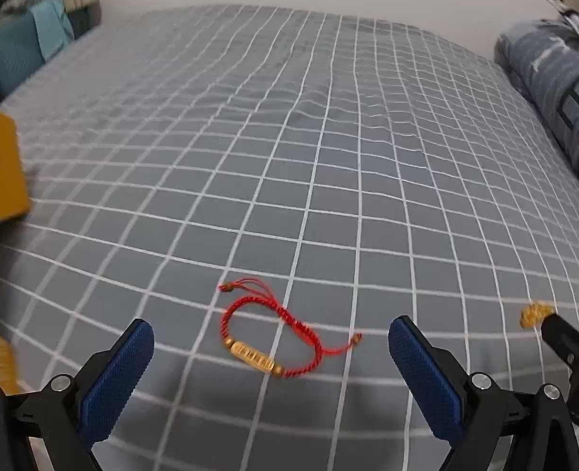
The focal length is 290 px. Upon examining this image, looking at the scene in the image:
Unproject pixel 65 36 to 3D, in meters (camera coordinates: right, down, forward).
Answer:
(-0.757, -0.706, 0.609)

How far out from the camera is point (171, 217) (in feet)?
0.81

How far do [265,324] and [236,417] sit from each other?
6.7 centimetres

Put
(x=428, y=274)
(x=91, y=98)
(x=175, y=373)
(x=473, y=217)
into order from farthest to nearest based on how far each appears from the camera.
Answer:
(x=91, y=98)
(x=473, y=217)
(x=428, y=274)
(x=175, y=373)

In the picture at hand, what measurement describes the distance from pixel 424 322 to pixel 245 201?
18.7 centimetres

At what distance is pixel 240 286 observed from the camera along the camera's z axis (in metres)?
0.21

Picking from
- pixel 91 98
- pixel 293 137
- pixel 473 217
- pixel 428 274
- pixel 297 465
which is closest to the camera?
pixel 297 465

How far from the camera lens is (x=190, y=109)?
15.20 inches

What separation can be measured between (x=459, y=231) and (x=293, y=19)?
0.73 m

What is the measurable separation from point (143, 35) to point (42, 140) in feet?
1.59

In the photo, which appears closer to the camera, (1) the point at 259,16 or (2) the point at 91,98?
(2) the point at 91,98

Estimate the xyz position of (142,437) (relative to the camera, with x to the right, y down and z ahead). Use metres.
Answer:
(-0.087, 0.122, 0.129)

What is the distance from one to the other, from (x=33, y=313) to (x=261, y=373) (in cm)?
19.2

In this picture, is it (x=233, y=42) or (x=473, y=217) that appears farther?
(x=233, y=42)

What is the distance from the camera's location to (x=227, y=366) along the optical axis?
0.17 meters

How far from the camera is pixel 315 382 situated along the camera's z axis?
6.63 inches

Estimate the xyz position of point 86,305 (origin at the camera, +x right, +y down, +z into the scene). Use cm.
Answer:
(-15.4, 5.3, 18.0)

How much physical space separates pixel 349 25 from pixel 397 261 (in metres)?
0.74

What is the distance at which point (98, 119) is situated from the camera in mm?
369

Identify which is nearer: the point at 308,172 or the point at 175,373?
the point at 175,373

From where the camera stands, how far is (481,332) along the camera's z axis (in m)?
0.20

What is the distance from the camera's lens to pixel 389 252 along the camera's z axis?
24.4 centimetres

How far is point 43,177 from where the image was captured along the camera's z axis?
276mm
